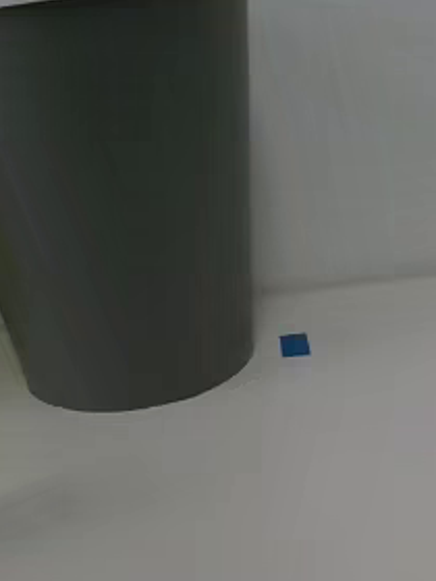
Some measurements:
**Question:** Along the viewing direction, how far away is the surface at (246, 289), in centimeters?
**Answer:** 52.2 cm from the camera.

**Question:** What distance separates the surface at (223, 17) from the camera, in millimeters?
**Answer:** 444 mm or so.

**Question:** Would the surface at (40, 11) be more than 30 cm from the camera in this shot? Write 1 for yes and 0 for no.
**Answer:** 1

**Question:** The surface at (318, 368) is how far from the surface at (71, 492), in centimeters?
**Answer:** Estimated: 18.4 cm.

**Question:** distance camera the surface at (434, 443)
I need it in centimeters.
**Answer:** It's 41.4 cm away.

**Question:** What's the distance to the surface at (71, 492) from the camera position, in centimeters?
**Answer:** It's 40.9 cm away.

